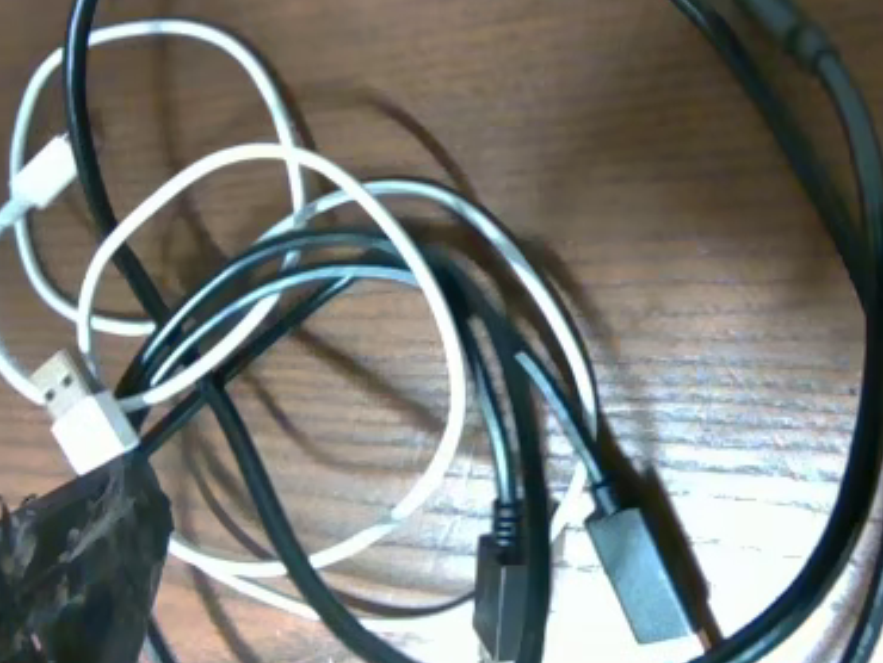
[request] how far ahead of the gripper tips is the plug located at (91, 425) along its axis
[reply] 0.072 metres
[request] Determine the left-right offset of the plug located at (91, 425) from the fingertips.
[reply] left 0.103 metres
